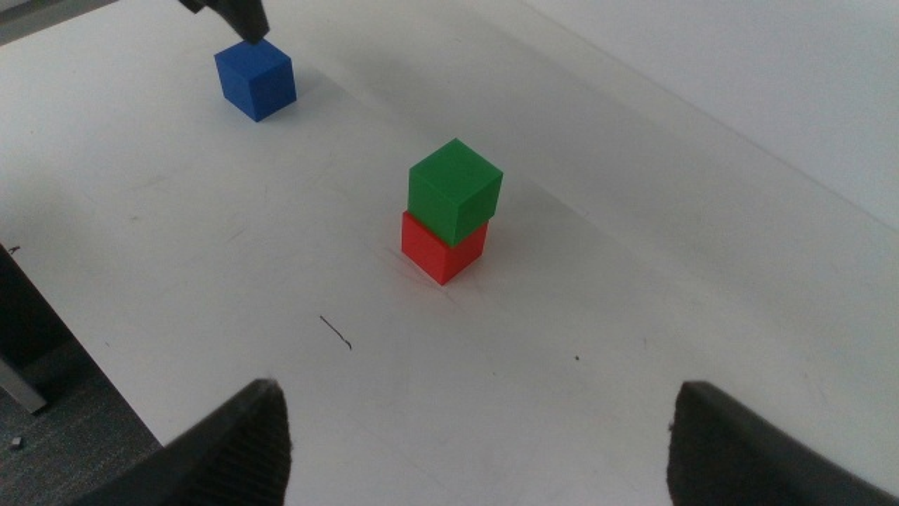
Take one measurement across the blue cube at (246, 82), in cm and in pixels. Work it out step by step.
True span ≈ 7.0 cm
Edge pixels: (222, 88), (292, 71)
Span in pixels = √((292 − 222)² + (88 − 71)²) = 72 px
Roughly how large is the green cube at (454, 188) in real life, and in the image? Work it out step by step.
True span ≈ 6.7 cm
Edge pixels: (424, 225), (481, 157)
Span in pixels = √((481 − 424)² + (225 − 157)²) = 89 px
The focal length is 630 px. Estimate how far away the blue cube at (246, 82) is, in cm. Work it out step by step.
Depth = focal length × true span ÷ span in pixels = 630 × 7.0 ÷ 72 = 61.2 cm
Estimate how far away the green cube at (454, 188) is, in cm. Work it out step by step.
Depth = focal length × true span ÷ span in pixels = 630 × 6.7 ÷ 89 = 47.4 cm
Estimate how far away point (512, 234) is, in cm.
56.0
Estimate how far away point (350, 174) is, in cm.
58.4
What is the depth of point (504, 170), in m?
0.607
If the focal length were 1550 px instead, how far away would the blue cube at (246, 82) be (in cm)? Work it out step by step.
Depth = focal length × true span ÷ span in pixels = 1550 × 7.0 ÷ 72 = 150.7 cm
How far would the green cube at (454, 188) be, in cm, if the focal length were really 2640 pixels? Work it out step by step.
Depth = focal length × true span ÷ span in pixels = 2640 × 6.7 ÷ 89 = 198.7 cm
